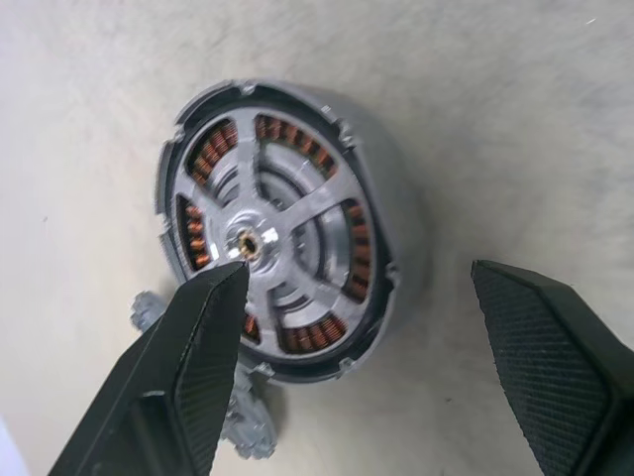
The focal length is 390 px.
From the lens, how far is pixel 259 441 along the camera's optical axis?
163 mm

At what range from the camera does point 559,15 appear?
0.084 meters

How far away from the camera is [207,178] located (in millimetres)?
130

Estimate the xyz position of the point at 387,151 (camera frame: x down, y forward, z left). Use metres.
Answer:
(-0.022, 0.098, -0.017)

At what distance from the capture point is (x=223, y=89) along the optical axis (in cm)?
10.7

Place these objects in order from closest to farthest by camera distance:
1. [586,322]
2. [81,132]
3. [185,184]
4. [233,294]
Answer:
[586,322] < [233,294] < [185,184] < [81,132]

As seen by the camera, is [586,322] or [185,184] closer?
[586,322]

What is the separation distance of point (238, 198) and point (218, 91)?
0.099 feet

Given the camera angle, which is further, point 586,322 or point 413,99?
point 413,99

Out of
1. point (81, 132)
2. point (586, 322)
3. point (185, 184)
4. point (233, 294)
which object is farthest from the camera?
point (81, 132)

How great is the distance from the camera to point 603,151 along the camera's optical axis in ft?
0.285

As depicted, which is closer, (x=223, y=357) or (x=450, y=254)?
(x=223, y=357)

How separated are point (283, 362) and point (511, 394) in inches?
2.69

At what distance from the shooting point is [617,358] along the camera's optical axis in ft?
0.198

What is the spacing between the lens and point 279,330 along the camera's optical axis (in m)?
0.126

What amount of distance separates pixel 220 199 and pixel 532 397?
0.319 ft

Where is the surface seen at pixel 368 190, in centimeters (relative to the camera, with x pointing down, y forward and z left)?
(-1.2, 9.5, -1.2)

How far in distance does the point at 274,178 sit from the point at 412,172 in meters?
0.039

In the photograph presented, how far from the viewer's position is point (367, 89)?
0.112 metres

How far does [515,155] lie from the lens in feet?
0.315

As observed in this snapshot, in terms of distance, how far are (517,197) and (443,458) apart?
9.0 cm

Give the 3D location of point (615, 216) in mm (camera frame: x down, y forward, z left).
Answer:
(-5, 89, -68)
